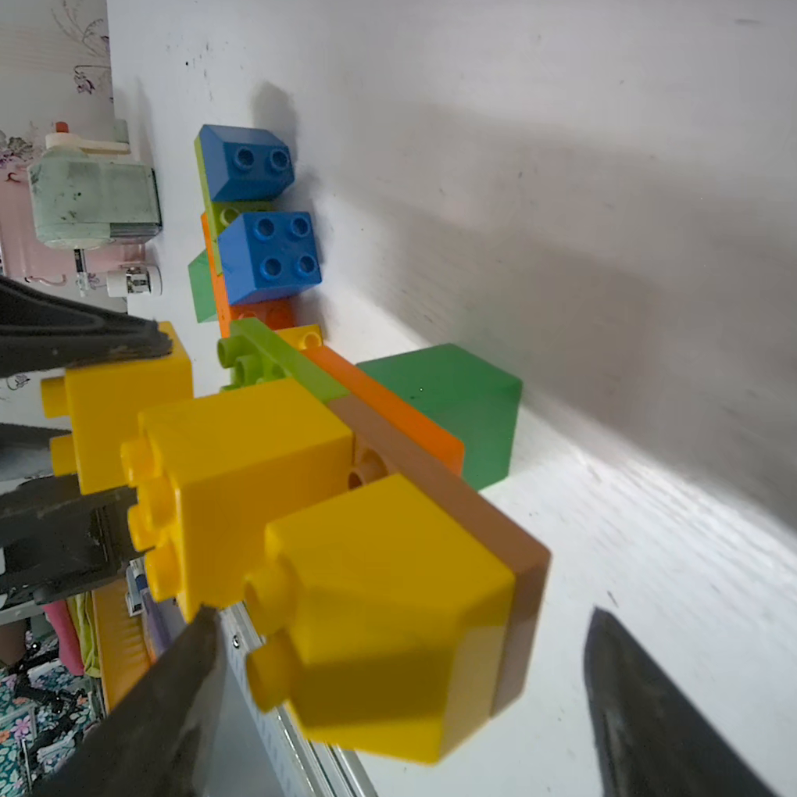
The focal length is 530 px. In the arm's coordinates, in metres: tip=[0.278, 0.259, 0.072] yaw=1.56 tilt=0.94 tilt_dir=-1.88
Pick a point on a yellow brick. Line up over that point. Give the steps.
Yellow brick: pixel (237, 456)
Where the gripper would land: (607, 515)
Gap right in the image ≈ -0.027 m
Gap up in the image ≈ 0.028 m
Image right, in the arm's axes = (cos(yaw), sin(yaw)) = (cos(1.56), sin(1.56)) = (0.011, 1.000)
Image up, in the arm's axes = (-sin(yaw), cos(yaw)) = (-1.000, 0.011)
Move = gap right · image right + gap up · image up = -0.027 · (0.011, 1.000) + 0.028 · (-1.000, 0.011) = (-0.028, -0.027) m
New position = tip + move = (0.278, 0.259) + (-0.028, -0.027) = (0.250, 0.232) m
Length of the move = √((-0.028)² + (-0.027)²) = 0.039 m
Lined up already (within 0.02 m)? 0.039 ≥ 0.02, so no
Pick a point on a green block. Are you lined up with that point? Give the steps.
Green block: pixel (258, 359)
Where the gripper would land: (607, 515)
Gap right in the image ≈ -0.070 m
Gap up in the image ≈ 0.033 m
Image right, in the arm's axes = (cos(yaw), sin(yaw)) = (cos(1.56), sin(1.56)) = (0.011, 1.000)
Image up, in the arm's axes = (-sin(yaw), cos(yaw)) = (-1.000, 0.011)
Move = gap right · image right + gap up · image up = -0.070 · (0.011, 1.000) + 0.033 · (-1.000, 0.011) = (-0.034, -0.070) m
New position = tip + move = (0.278, 0.259) + (-0.034, -0.070) = (0.244, 0.189) m
Length of the move = √((-0.034)² + (-0.070)²) = 0.078 m
Lined up (within 0.02 m)? 0.078 ≥ 0.02, so no
